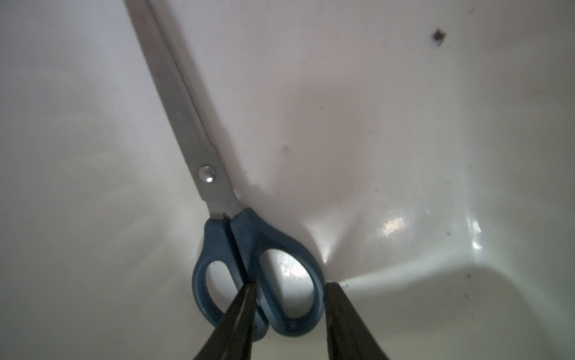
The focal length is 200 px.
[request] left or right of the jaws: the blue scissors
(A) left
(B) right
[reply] A
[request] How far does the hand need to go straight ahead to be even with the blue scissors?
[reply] 11 mm
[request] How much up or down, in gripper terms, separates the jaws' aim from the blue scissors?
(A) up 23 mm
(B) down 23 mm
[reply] A
